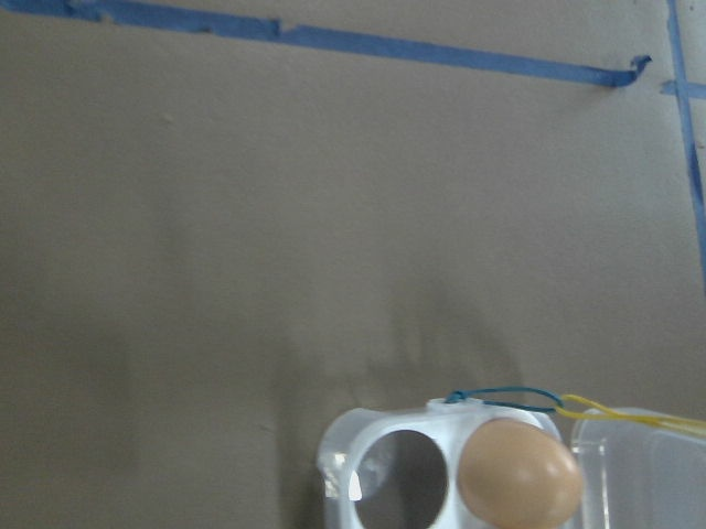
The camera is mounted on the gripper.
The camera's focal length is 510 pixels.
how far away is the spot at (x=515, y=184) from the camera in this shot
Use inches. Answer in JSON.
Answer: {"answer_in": 11.3}
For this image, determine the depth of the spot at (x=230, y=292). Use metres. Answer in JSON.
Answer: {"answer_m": 0.232}
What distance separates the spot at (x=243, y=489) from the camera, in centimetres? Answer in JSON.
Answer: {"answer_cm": 22.7}
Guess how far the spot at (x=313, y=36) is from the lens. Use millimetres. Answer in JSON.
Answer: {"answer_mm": 264}
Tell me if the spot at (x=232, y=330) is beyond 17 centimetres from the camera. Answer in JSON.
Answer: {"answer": true}
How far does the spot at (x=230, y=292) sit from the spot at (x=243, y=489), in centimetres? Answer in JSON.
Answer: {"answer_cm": 8.7}
